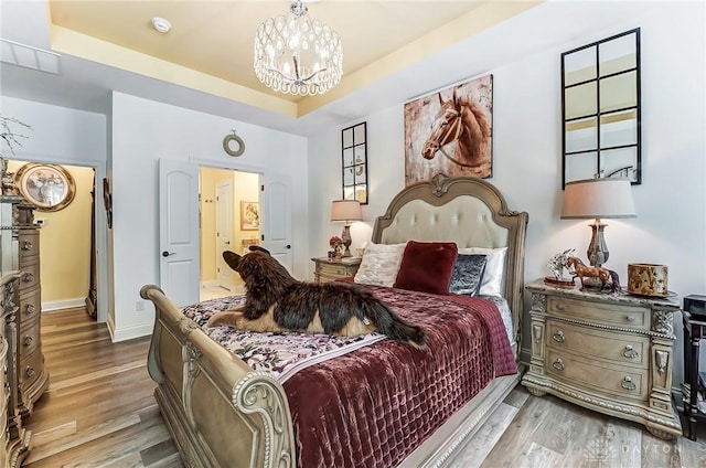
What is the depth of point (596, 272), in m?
2.174
